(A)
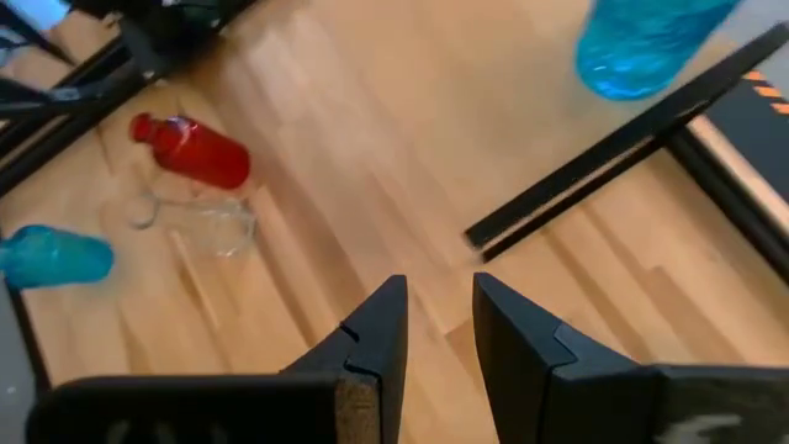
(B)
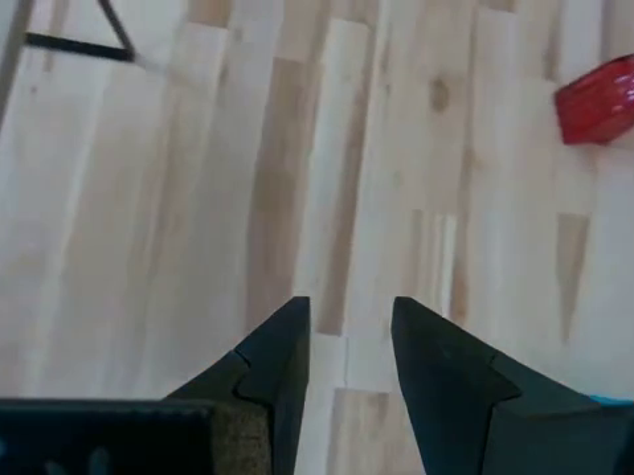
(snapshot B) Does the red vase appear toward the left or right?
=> right
